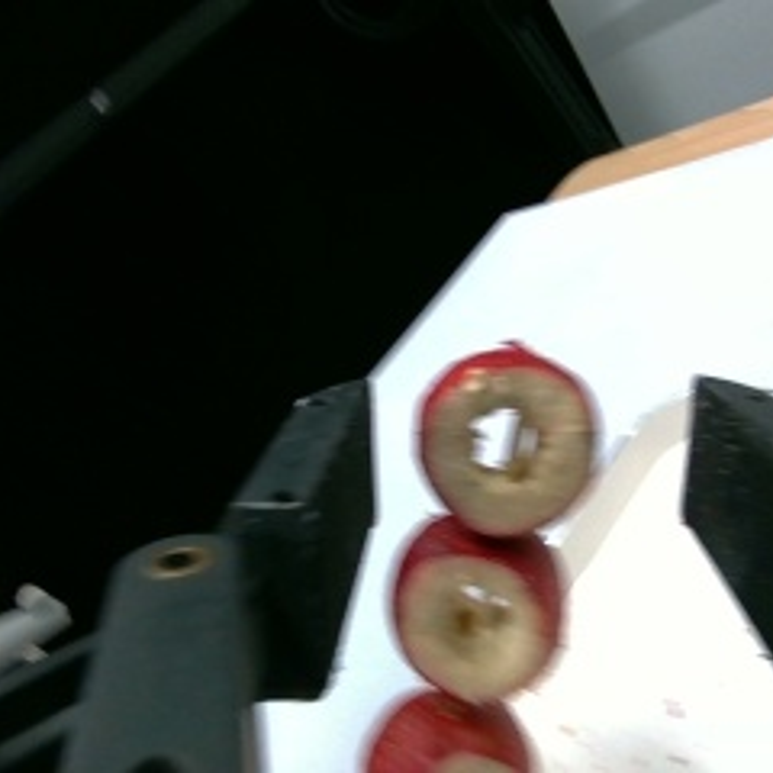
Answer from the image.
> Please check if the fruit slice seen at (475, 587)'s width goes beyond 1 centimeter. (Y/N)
Y
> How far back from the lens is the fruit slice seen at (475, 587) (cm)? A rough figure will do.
About 11 centimeters
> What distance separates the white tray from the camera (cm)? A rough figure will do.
About 20 centimeters
